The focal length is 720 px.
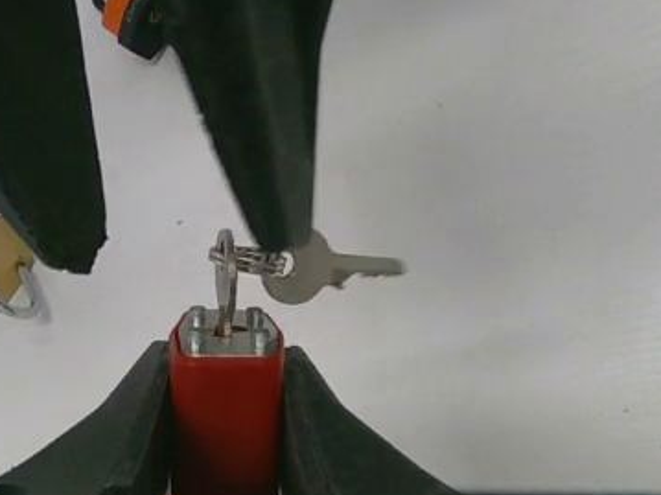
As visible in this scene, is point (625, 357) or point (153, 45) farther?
point (153, 45)

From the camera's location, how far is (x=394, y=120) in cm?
31.0

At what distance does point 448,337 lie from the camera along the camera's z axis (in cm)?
28.4

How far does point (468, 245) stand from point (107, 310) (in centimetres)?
20.9

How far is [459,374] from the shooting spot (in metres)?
0.28

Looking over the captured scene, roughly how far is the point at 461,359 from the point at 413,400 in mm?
26

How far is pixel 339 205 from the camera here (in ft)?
1.05

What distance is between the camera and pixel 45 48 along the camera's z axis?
3.85 inches

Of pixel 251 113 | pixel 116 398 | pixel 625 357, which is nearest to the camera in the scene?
pixel 251 113

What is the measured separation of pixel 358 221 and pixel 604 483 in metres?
0.14

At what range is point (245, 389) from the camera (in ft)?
0.36

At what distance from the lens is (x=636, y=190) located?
0.26 meters

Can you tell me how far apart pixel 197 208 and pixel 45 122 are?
26.8 cm

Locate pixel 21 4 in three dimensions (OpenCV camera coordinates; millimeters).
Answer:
(-42, -33, 93)

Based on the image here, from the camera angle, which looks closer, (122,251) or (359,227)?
(359,227)

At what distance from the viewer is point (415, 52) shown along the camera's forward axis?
31.0 centimetres

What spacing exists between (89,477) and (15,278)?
390mm

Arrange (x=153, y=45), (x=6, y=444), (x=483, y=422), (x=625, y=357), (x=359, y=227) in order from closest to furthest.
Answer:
(x=625, y=357)
(x=483, y=422)
(x=359, y=227)
(x=153, y=45)
(x=6, y=444)

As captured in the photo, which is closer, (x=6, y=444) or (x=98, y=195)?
(x=98, y=195)

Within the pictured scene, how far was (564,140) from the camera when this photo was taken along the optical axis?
27.3 centimetres

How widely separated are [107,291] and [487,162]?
0.22 metres

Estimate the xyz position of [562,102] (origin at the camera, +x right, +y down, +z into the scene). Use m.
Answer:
(0.084, -0.053, 0.275)

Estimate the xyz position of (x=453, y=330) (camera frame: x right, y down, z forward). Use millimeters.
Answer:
(47, 32, 284)
